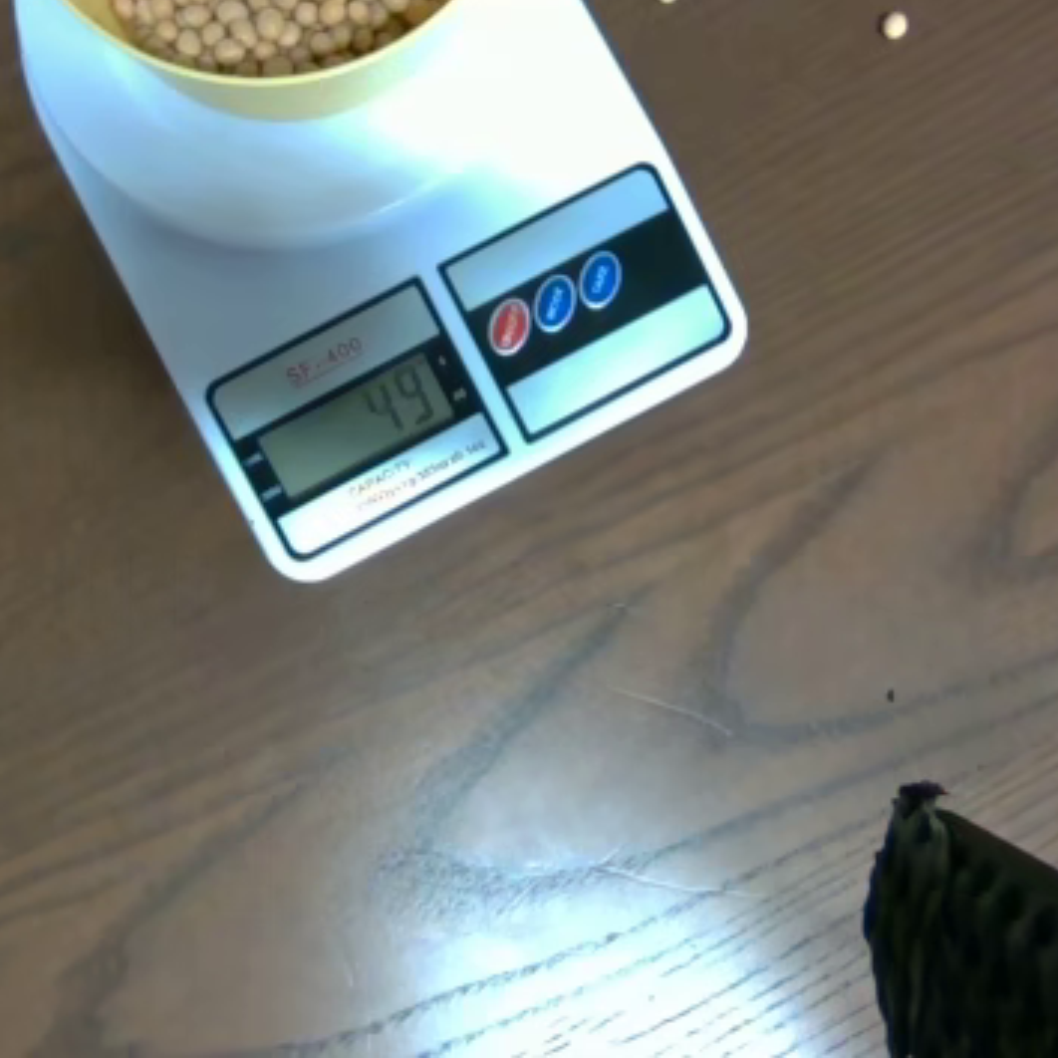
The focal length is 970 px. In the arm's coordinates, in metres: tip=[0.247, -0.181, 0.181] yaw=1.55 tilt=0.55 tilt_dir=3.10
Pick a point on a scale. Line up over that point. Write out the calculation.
Scale: at (404, 351)
Where the gripper would land: (411, 697)
Gap right in the image ≈ -0.003 m
Gap up in the image ≈ 0.097 m
Image right, in the arm's axes = (cos(yaw), sin(yaw)) = (cos(1.55), sin(1.55)) = (0.021, 1.000)
Image up, in the arm's axes = (-sin(yaw), cos(yaw)) = (-1.000, 0.021)
Move = gap right * image right + gap up * image up = -0.003 * (0.021, 1.000) + 0.097 * (-1.000, 0.021) = (-0.097, -0.001) m
Goal = tip + move = (0.247, -0.181) + (-0.097, -0.001) = (0.150, -0.182) m
Length of the move = sqrt((-0.097)^2 + (-0.001)^2) = 0.097 m
Already lined up (within 0.02 m)? 0.097 >= 0.02, so no
